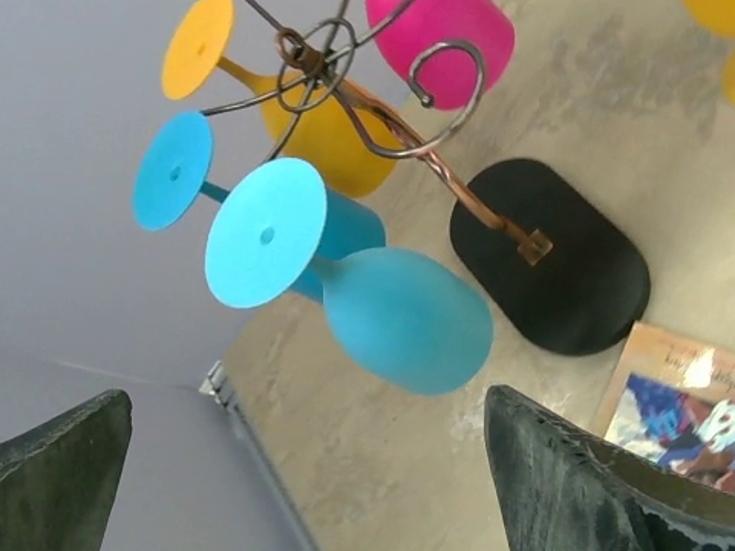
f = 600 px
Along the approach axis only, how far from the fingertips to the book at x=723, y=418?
13.7 cm
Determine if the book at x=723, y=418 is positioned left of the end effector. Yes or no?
no
